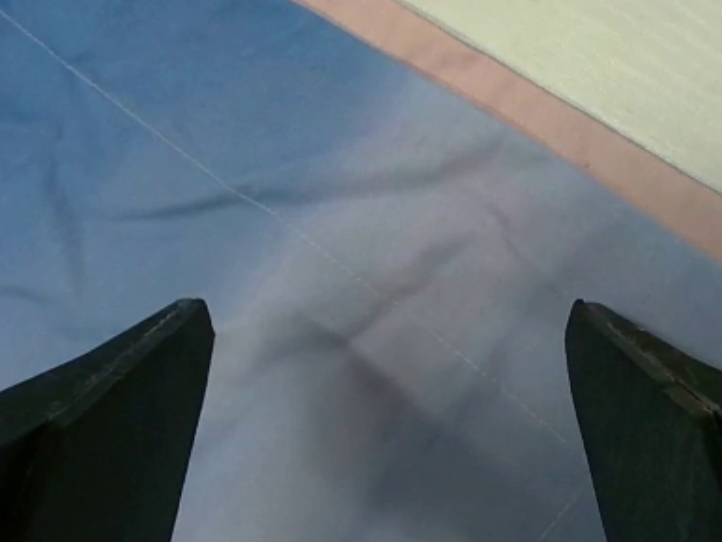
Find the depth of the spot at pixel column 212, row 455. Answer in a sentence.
The distance from the camera to the spot at pixel column 212, row 455 is 18.7 cm.
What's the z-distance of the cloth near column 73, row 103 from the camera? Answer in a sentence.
From where the picture was taken, the cloth near column 73, row 103 is about 20.8 cm away.
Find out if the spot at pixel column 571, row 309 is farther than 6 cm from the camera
yep
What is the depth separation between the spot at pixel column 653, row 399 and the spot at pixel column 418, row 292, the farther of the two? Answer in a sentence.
The depth offset of the spot at pixel column 418, row 292 relative to the spot at pixel column 653, row 399 is 7.2 cm.
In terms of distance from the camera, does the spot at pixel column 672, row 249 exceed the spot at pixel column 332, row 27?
nope
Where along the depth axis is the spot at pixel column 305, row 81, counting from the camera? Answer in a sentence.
In camera coordinates, the spot at pixel column 305, row 81 has a depth of 18.3 cm.
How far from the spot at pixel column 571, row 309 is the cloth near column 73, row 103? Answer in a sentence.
The distance of the cloth near column 73, row 103 from the spot at pixel column 571, row 309 is about 14.7 cm.
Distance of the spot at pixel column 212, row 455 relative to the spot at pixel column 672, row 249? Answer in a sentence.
The 3D distance between the spot at pixel column 672, row 249 and the spot at pixel column 212, row 455 comes to 11.9 cm.
